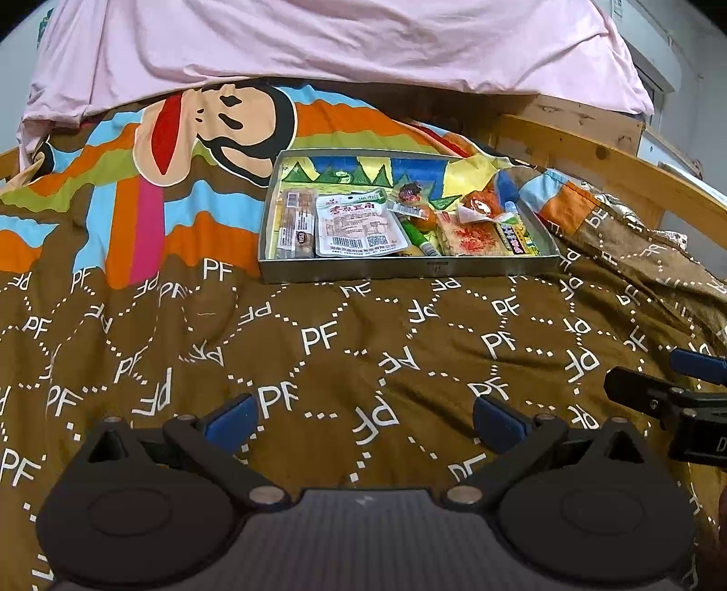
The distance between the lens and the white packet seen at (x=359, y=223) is 0.380 meters.
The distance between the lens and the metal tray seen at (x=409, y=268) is 0.346 meters.
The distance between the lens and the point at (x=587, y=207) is 0.384 meters.
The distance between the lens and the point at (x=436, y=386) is 0.225 meters.
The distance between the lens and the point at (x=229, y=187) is 0.392 meters.
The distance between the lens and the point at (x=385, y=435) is 0.193 meters.
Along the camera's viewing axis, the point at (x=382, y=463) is 0.177 meters out.
